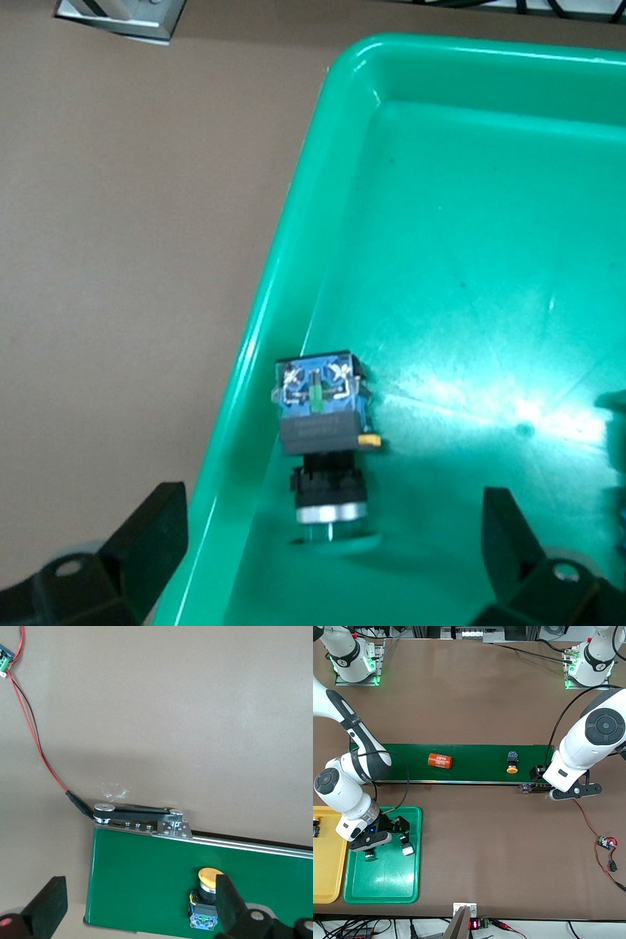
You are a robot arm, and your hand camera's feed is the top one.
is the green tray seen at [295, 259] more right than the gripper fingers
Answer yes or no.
No
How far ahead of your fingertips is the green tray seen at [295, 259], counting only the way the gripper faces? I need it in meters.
0.076
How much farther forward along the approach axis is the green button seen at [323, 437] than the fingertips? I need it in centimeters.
3.5
